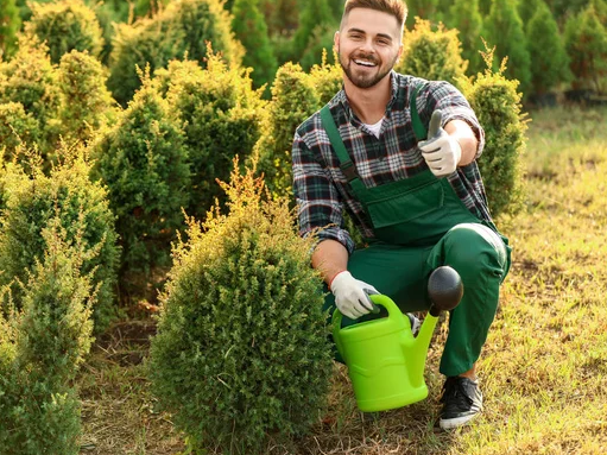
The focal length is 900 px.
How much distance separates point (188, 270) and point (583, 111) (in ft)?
21.7

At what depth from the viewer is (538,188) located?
674 cm

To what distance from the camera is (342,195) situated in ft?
13.3

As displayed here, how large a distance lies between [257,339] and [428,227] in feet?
3.27

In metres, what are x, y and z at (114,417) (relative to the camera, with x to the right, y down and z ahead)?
(-0.83, 0.83, 3.96)

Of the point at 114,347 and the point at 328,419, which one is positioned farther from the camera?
the point at 114,347

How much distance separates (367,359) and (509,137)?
1.87 m

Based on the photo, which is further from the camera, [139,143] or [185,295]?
[139,143]

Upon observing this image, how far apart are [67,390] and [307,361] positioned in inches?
34.2

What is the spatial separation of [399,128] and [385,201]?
12.9 inches

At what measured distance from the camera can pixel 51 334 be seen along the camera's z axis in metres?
3.12

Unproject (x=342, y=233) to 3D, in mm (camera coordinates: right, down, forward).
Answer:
(168, 25, 3888)

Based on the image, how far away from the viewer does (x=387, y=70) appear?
3.94 meters

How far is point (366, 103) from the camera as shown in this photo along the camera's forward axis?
4.01 metres

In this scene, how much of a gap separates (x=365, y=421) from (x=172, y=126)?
1.88 meters

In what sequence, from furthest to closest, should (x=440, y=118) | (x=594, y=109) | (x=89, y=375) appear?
1. (x=594, y=109)
2. (x=89, y=375)
3. (x=440, y=118)

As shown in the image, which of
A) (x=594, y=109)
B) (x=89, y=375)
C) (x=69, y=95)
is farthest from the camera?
(x=594, y=109)

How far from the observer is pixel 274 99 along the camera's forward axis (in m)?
4.80

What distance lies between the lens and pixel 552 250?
560 centimetres

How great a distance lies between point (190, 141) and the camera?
499 cm

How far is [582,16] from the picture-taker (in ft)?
31.5

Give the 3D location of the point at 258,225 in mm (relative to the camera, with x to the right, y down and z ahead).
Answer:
(-170, -9, 3412)

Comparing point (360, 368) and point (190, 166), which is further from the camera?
point (190, 166)
